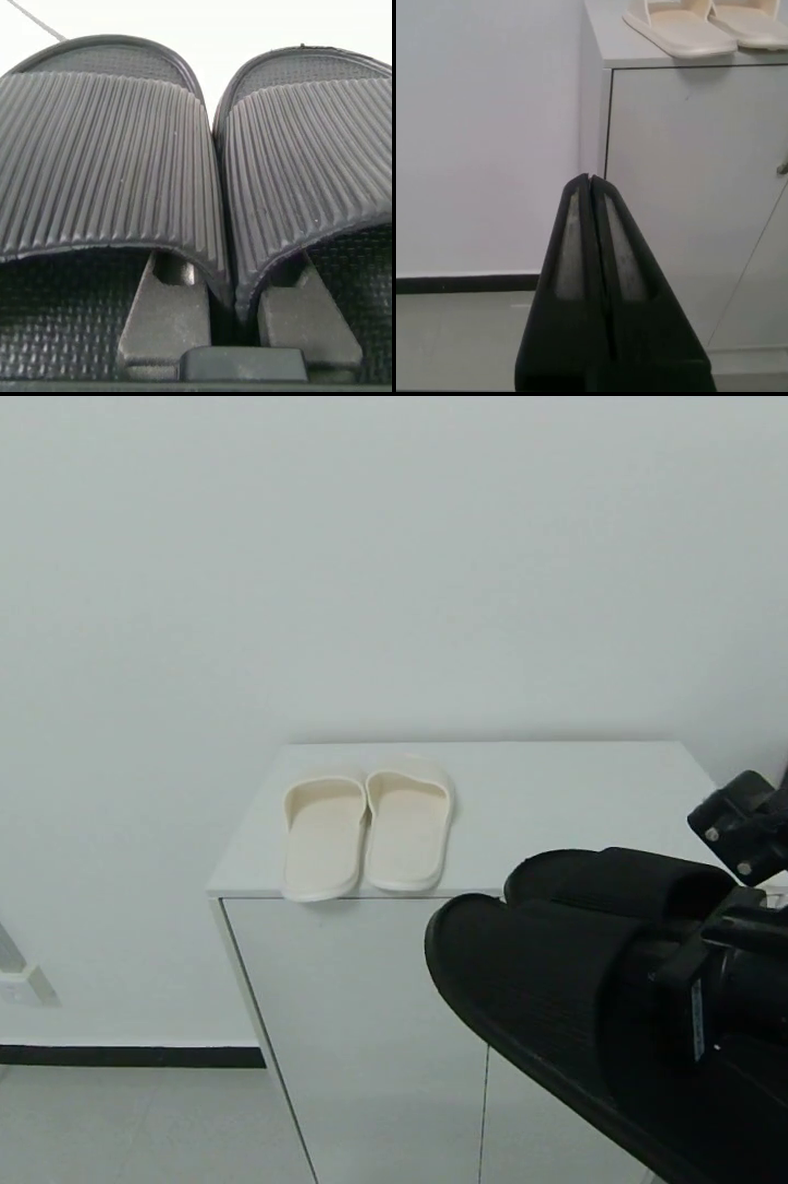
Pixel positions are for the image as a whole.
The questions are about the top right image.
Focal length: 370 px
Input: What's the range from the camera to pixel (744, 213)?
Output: 0.483 m or so.
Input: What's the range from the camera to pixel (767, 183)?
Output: 0.455 m or so.
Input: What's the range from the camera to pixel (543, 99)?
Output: 0.604 m or so.
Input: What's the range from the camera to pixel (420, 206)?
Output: 0.710 m or so.
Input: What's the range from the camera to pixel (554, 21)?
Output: 0.540 m or so.
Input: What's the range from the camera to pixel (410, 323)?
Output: 0.811 m or so.
